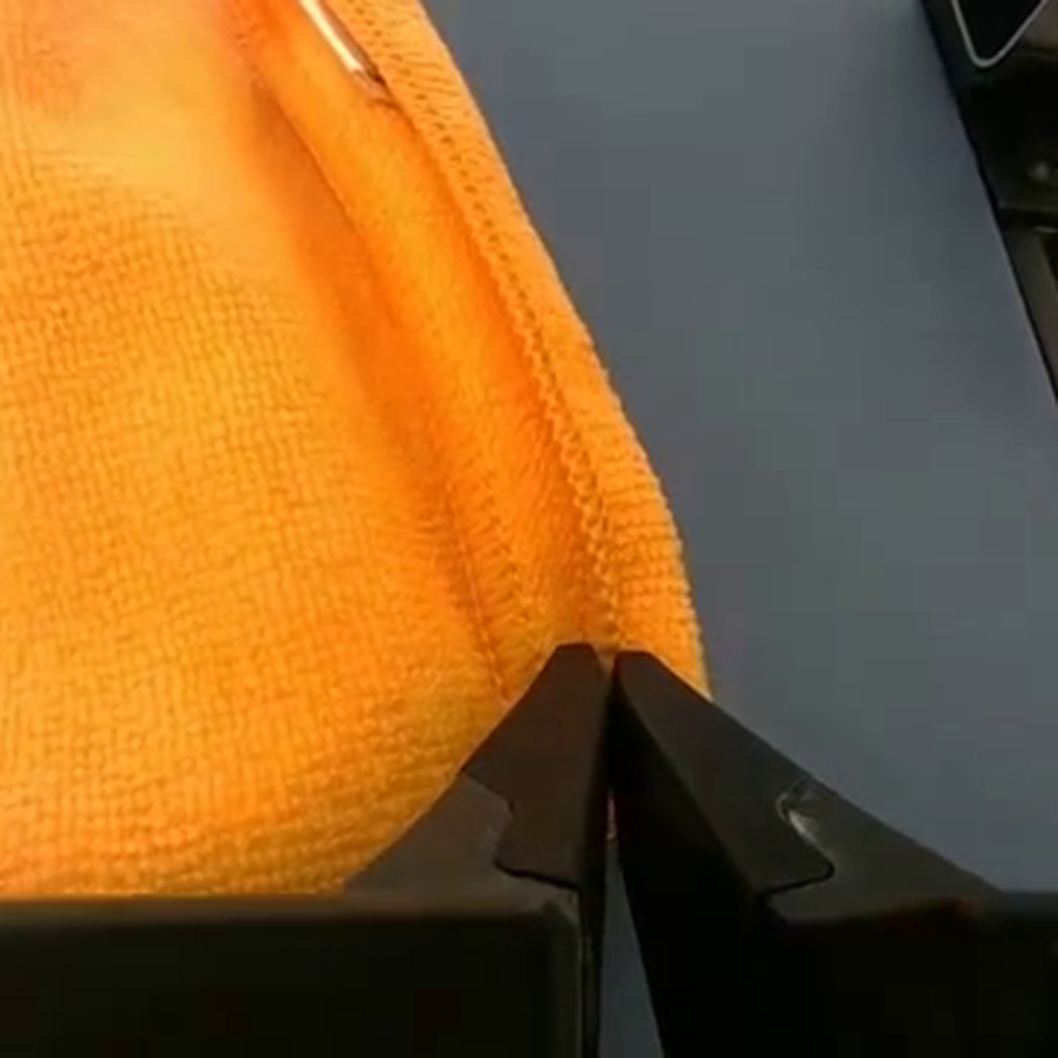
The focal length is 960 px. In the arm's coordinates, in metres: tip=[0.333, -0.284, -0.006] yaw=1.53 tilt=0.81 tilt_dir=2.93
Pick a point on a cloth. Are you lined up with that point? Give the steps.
Cloth: pixel (504, 545)
Where the gripper would land if it went straight down: (604, 702)
Error right in the image ≈ -0.013 m
Error up in the image ≈ 0.017 m
Image right, in the arm's axes = (cos(yaw), sin(yaw)) = (cos(1.53), sin(1.53)) = (0.041, 0.999)
Image up, in the arm's axes = (-sin(yaw), cos(yaw)) = (-0.999, 0.041)
Move = error right · image right + error up · image up = -0.013 · (0.041, 0.999) + 0.017 · (-0.999, 0.041) = (-0.018, -0.012) m
Target = tip + move = (0.333, -0.284) + (-0.018, -0.012) = (0.315, -0.296) m
Length of the move = √((-0.018)² + (-0.012)²) = 0.022 m
Lined up (within 0.02 m)? 0.022 ≥ 0.02, so no
